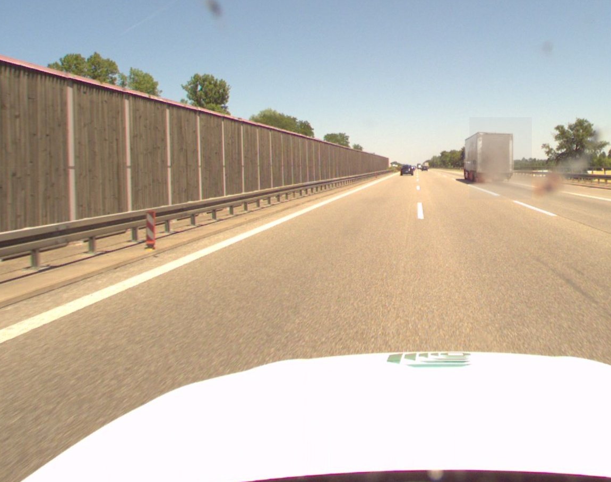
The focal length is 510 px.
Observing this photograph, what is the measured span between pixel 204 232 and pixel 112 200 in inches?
83.8

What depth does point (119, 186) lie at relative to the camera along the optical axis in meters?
12.9

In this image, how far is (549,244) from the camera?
28.7ft

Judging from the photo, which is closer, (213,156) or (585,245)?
(585,245)

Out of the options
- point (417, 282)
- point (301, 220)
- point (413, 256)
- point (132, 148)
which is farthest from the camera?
point (301, 220)

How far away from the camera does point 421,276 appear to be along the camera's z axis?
686 cm

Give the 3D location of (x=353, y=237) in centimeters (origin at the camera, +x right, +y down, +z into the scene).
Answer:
(107, -7, 1090)

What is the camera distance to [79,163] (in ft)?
37.9

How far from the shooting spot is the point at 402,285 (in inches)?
257

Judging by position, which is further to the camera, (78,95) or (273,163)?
(273,163)

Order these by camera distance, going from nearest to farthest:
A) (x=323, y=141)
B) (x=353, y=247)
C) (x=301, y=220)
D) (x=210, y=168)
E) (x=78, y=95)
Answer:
(x=353, y=247)
(x=78, y=95)
(x=301, y=220)
(x=210, y=168)
(x=323, y=141)

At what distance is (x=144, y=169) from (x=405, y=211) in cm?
752

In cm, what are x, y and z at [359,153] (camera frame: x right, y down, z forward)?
(646, -998, 5945)

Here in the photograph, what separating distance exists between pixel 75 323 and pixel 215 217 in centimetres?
944

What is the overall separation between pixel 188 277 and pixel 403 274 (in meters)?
2.95

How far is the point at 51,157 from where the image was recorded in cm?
1087

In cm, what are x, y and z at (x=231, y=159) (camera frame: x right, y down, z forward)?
(-251, -299, 1960)

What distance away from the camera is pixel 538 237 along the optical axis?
954 centimetres

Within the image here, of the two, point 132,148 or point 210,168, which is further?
point 210,168

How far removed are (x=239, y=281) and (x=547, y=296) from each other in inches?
159

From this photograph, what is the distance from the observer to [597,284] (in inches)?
224

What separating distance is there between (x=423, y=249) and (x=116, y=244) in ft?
19.6

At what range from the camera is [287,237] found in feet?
38.0
